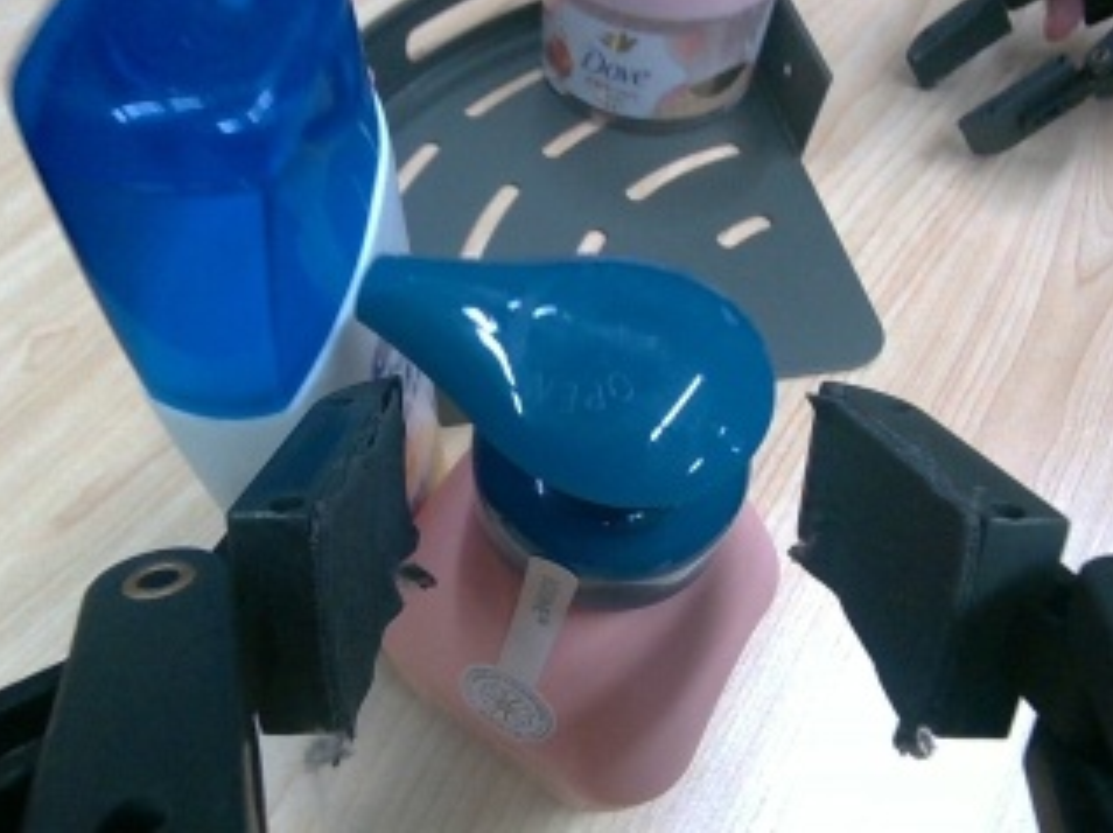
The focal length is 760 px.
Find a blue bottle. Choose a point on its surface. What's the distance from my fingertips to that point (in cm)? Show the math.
Where the fingertips would meet: pixel (604, 464), depth: about 11.4 cm
Blue bottle: pixel (197, 106), depth: about 7.8 cm
Ahead = object depth - fingertip depth = 7.8 - 11.4 = -3.6 cm
Right of the fingertips: about -4.5 cm
Down from the fingertips: about -3.9 cm
Total distance = sqrt(ahead^2 + right^2 + down^2) = sqrt((-3.6)^2 + (-4.5)^2 + (-3.9)^2) = 7.0 cm
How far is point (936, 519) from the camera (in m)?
0.08
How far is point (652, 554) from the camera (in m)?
0.10
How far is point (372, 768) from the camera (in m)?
0.20
